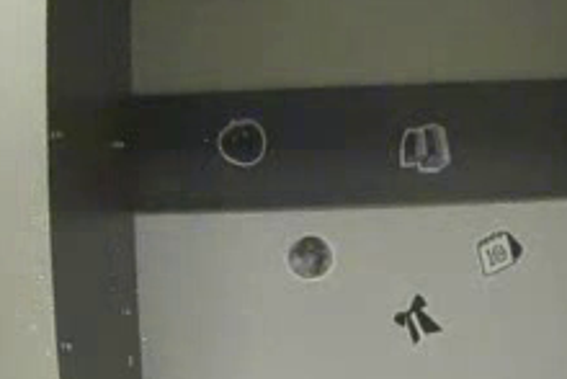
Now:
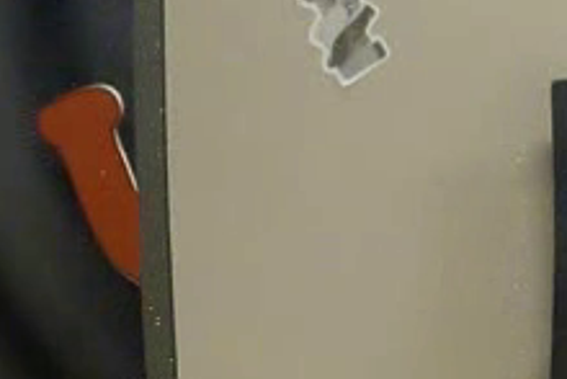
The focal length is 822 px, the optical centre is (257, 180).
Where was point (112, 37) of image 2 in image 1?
hidden
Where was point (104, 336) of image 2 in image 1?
hidden
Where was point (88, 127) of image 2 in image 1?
hidden
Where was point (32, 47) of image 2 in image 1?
out of view
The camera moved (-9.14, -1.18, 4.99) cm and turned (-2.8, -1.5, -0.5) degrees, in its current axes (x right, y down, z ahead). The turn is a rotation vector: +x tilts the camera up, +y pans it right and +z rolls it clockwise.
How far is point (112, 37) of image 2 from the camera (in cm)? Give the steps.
Same point in image 1: hidden, so can't triangulate
Depth ≈ 103.2 cm
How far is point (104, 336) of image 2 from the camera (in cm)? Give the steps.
Same point in image 1: hidden, so can't triangulate
Depth ≈ 105.4 cm
